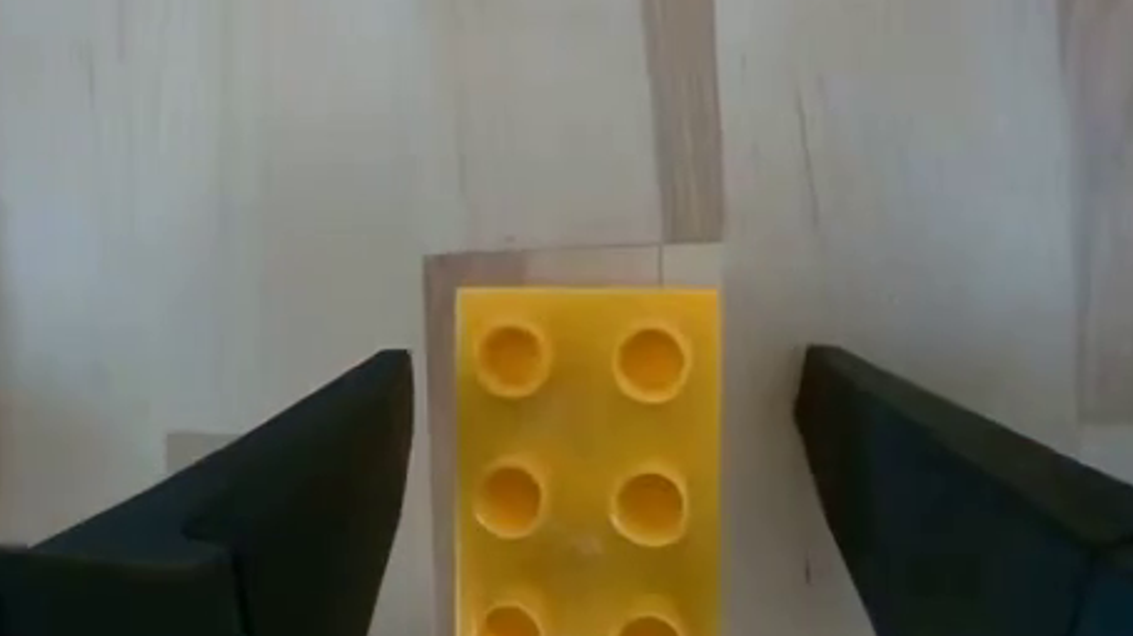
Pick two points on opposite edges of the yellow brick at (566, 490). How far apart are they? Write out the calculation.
Real size ≈ 2.6 cm
Edges: (457, 490), (719, 490)
Size in the image = 719 − 457 = 262 px
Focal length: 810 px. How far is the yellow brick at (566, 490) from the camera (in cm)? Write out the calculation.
Depth = focal length × real size / size in the image = 810 × 2.6 / 262 = 8.0 cm
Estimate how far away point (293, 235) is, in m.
0.109
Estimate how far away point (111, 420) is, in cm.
11.6
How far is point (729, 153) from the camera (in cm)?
9.9
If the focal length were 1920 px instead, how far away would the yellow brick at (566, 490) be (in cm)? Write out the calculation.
Depth = focal length × real size / size in the image = 1920 × 2.6 / 262 = 19.1 cm
